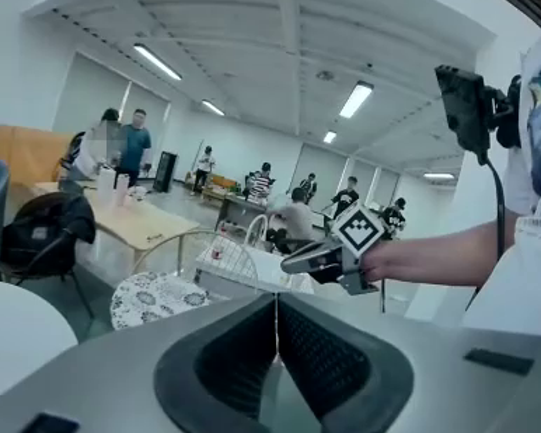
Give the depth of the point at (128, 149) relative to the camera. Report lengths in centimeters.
~315 centimeters
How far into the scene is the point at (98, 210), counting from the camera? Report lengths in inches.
~57 inches
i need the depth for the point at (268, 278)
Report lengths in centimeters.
~135 centimeters
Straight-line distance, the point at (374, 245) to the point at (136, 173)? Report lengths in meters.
~4.12 meters
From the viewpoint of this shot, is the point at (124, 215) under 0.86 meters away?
No
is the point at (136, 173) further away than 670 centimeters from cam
No
